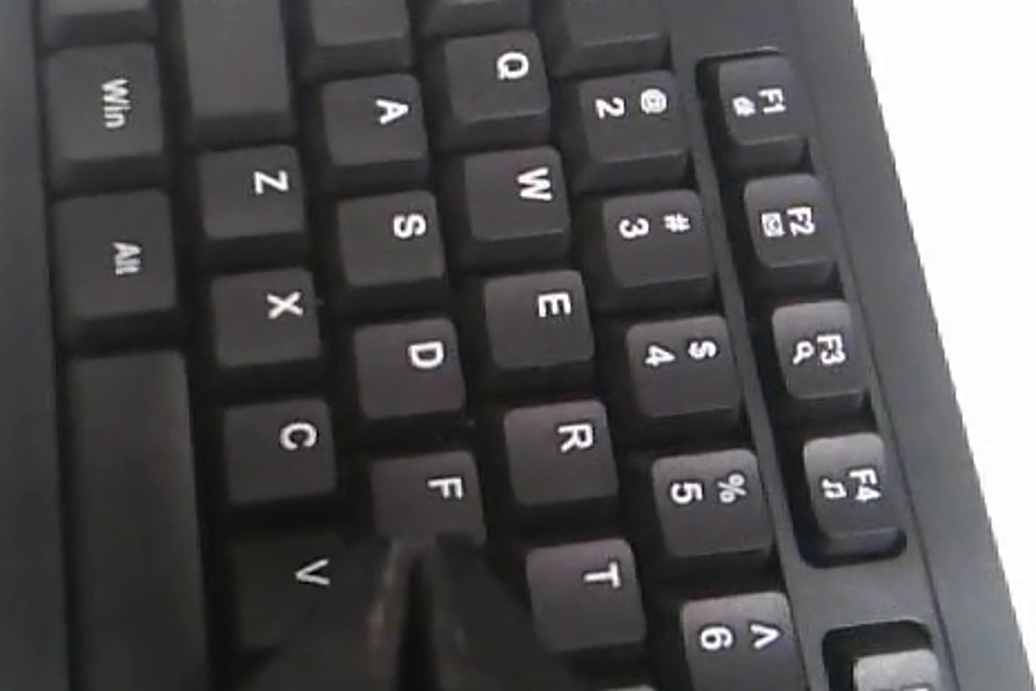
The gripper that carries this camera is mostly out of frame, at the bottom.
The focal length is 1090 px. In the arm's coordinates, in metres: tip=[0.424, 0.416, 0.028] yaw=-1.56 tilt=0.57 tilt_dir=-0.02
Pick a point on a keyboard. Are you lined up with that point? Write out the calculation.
Keyboard: at (424, 203)
Where the gripper would land: (403, 662)
Offset right in the image ≈ 0.003 m
Offset up in the image ≈ 0.064 m
Image right, in the arm's axes = (cos(yaw), sin(yaw)) = (cos(-1.56), sin(-1.56)) = (0.011, -1.000)
Image up, in the arm's axes = (-sin(yaw), cos(yaw)) = (1.000, 0.011)
Move = offset right · image right + offset up · image up = 0.003 · (0.011, -1.000) + 0.064 · (1.000, 0.011) = (0.064, -0.002) m
New position = tip + move = (0.424, 0.416) + (0.064, -0.002) = (0.488, 0.414) m
Length of the move = √(0.064² + (-0.002)²) = 0.064 m
Lined up (within 0.02 m)? 0.064 ≥ 0.02, so no
